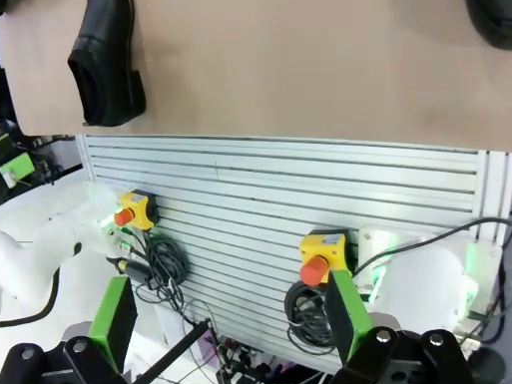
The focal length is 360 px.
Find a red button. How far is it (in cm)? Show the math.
Pixel: (316, 268)
Edges: (304, 282), (326, 260)
Apparent size = √((326 - 304)² + (282 - 260)²) = 31 px
Actual size ≈ 5.0 cm
Distance = focal length × actual size / apparent size = 360 × 5.0 / 31 = 58.1 cm
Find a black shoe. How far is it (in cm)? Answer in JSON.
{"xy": [110, 87], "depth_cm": 49.6}
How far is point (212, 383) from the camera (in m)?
0.93
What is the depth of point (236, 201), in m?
0.72
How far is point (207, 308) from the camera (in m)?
0.94
